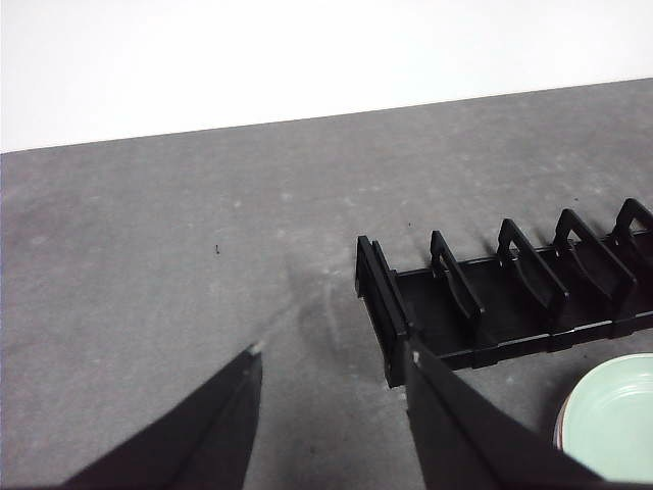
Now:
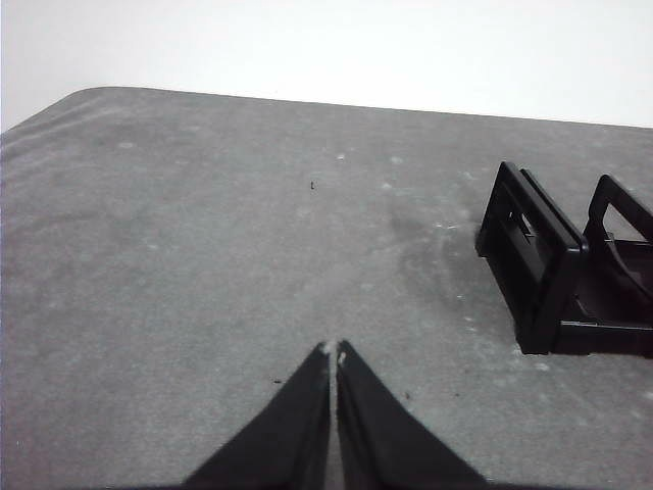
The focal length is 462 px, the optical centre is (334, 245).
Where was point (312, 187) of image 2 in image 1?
[218, 251]
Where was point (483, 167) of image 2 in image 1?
[360, 188]
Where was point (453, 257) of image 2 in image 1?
[339, 304]
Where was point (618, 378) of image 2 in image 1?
hidden
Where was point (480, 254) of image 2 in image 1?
[358, 295]
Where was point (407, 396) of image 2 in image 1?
[312, 451]
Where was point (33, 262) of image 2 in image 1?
[5, 405]
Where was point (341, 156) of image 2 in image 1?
[238, 204]
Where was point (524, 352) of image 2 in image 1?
[391, 386]
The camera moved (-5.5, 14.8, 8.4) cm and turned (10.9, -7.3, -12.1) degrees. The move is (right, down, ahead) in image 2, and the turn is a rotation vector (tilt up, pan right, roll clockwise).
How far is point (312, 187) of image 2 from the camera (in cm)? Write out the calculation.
Match in image 1: (218, 251)
Lens distortion: small
Corrected for the turn = (218, 251) rotated by (-10.9, 7.3, 12.1) degrees = (269, 320)
Disparity in y = 320 - 187 = 133 px
Pixels from centre = 320 - 245 = 75 px
Depth = (focal length · move down - pixels from centre · move ahead) / disparity = (462 · 14.8 - 75 · 8.4) / 133 = (6837.6 - 630) / 133 = 6207.6 / 133 = 46.7 cm
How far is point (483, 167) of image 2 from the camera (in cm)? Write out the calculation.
Match in image 1: (360, 188)
Lens distortion: small
Corrected for the turn = (360, 188) rotated by (-10.9, 7.3, 12.1) degrees = (422, 289)
Disparity in y = 289 - 167 = 122 px
Pixels from centre = 289 - 245 = 44 px
Depth = (focal length · move down - pixels from centre · move ahead) / disparity = (462 · 14.8 - 44 · 8.4) / 122 = (6837.6 - 369.6) / 122 = 6468 / 122 = 53.0 cm
